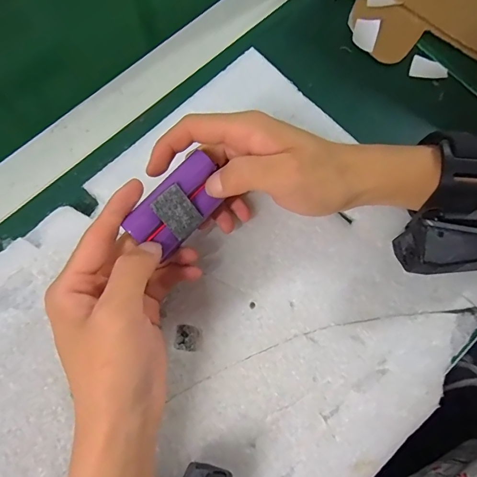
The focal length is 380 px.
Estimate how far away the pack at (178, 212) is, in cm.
23.7
